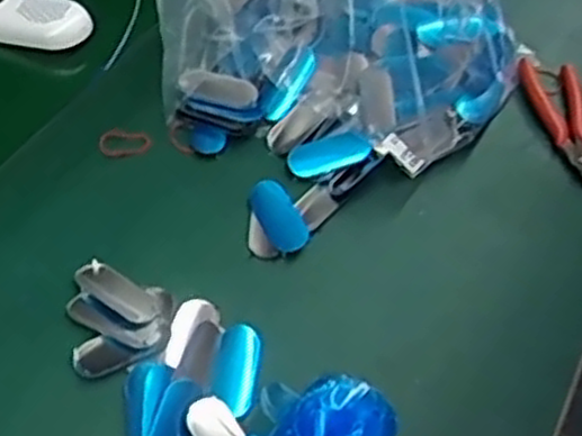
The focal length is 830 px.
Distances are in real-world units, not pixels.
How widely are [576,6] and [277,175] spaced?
0.35 m

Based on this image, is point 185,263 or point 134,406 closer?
point 134,406

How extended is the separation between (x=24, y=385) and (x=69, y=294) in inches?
2.58

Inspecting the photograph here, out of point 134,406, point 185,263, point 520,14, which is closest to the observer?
point 134,406

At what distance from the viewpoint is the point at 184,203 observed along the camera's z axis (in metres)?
0.56

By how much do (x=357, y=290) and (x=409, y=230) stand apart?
61mm

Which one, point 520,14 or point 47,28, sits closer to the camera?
point 47,28

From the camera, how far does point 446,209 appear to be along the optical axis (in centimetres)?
58.9

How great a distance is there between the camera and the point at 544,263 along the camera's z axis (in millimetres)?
575

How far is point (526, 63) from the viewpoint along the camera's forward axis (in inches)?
26.32

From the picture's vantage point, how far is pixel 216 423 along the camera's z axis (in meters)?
0.44

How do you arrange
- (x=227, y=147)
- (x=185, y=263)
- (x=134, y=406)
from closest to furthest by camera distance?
(x=134, y=406)
(x=185, y=263)
(x=227, y=147)

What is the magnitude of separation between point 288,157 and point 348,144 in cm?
4.3

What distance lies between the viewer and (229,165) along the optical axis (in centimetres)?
57.6

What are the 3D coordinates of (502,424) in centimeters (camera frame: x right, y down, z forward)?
(12.5, 12.3, 50.0)

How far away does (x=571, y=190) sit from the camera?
615 millimetres

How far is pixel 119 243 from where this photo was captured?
532 mm

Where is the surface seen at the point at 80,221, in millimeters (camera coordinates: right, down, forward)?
(-139, 3, 540)

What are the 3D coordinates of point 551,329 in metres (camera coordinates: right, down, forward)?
(0.166, 0.072, 0.541)

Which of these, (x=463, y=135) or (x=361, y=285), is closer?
(x=361, y=285)

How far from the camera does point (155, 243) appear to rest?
21.07 inches

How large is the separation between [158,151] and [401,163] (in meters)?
0.17

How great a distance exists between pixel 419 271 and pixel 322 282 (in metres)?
0.07
